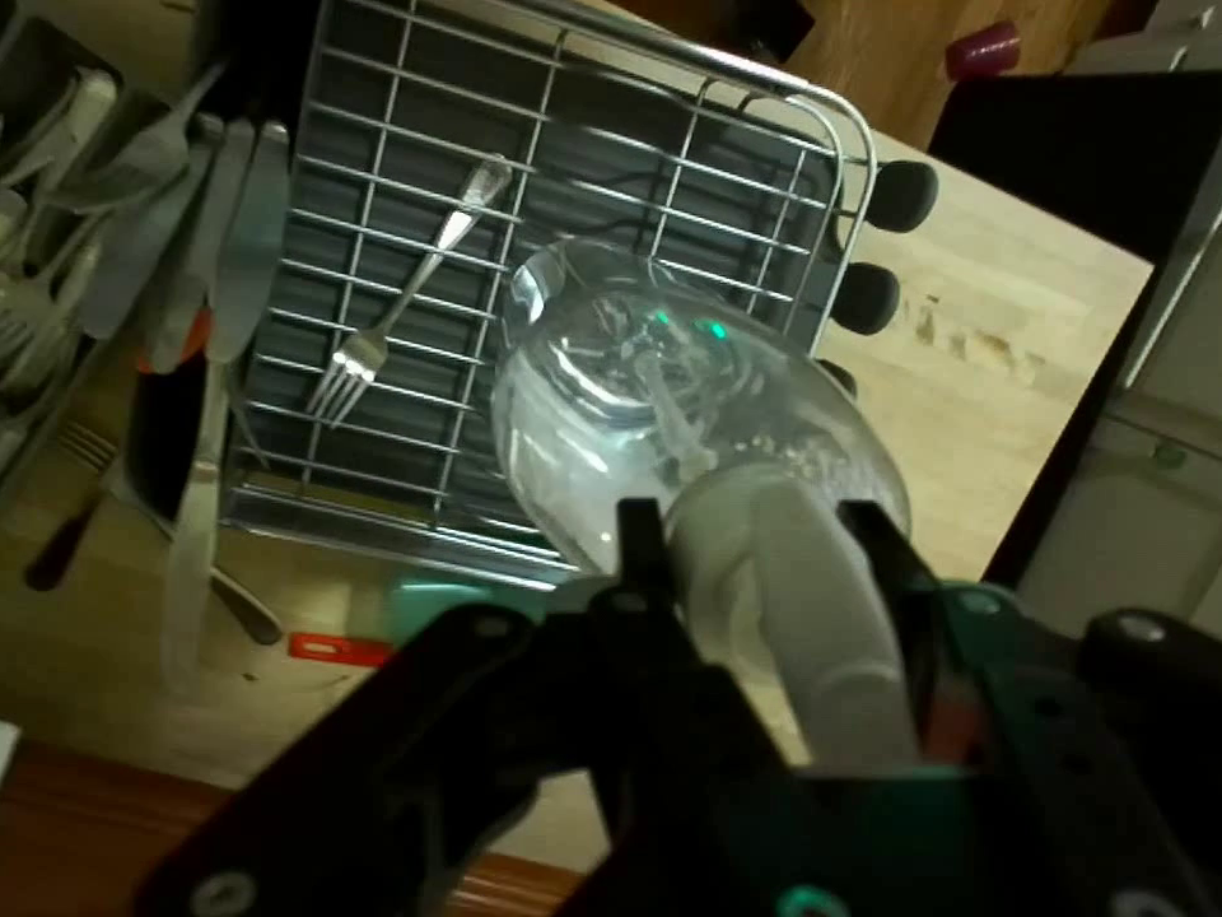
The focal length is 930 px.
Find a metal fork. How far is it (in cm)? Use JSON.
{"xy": [359, 354], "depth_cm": 56.0}
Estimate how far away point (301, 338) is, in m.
0.570
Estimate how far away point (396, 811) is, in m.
0.092
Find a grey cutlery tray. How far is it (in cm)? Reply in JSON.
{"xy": [382, 485], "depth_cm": 60.8}
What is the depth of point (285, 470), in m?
0.591
